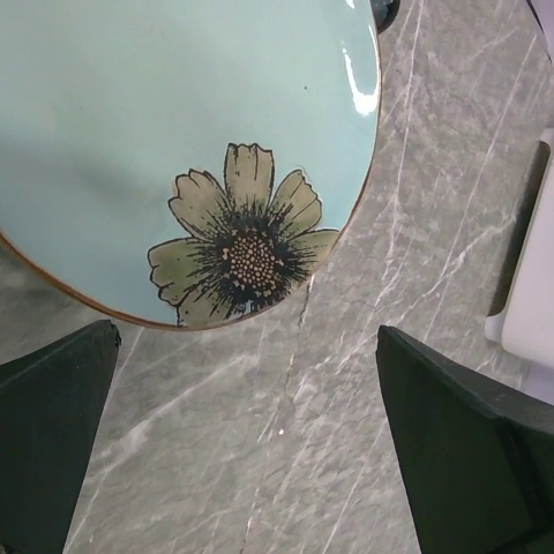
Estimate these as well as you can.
- does the gripper's pointing line pass within 0.7 inches of the flower-patterned plate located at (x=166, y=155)
Write 1 for yes and 0 for no.
= 0
